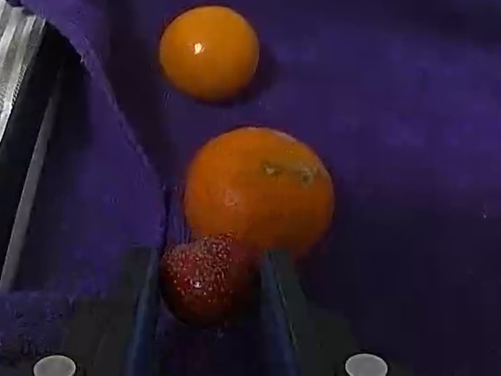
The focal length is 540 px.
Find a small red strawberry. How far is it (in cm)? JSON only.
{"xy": [206, 280], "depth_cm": 11.4}
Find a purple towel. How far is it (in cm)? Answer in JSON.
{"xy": [437, 220], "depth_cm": 17.0}
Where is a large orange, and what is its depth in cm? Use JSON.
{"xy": [258, 191], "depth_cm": 13.5}
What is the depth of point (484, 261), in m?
0.161
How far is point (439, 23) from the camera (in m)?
0.230
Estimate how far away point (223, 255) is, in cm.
11.8
